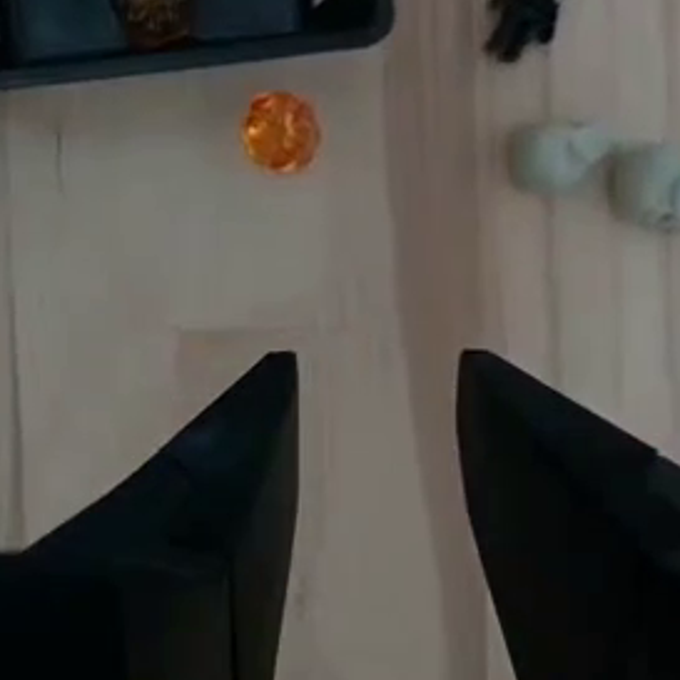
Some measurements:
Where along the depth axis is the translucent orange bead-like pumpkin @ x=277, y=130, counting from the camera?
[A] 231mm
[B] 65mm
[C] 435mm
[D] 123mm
[A]
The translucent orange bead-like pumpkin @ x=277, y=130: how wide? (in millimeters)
22mm
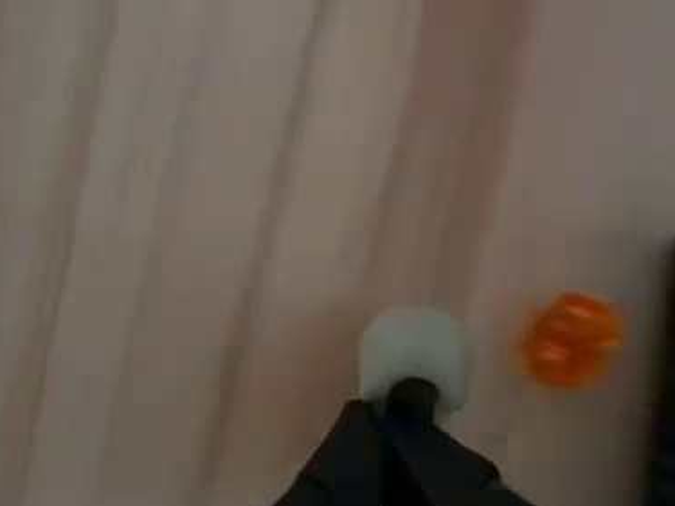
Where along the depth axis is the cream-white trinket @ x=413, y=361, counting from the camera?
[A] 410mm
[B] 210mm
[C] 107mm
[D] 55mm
[C]
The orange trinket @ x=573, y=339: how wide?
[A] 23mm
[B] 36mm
[A]
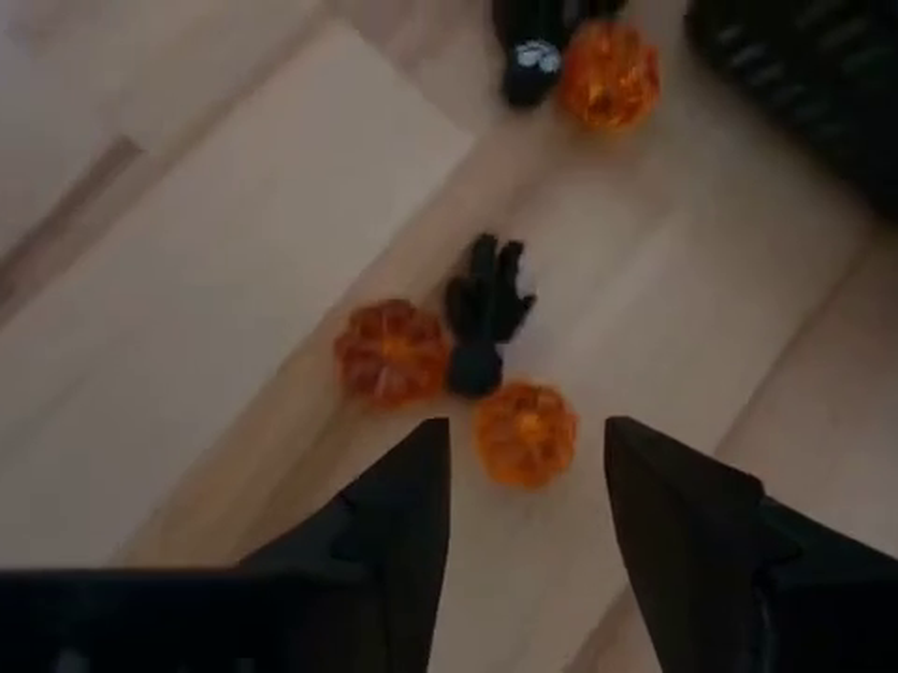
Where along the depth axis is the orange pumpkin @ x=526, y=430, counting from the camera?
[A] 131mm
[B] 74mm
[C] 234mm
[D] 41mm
[A]
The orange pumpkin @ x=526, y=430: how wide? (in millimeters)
23mm
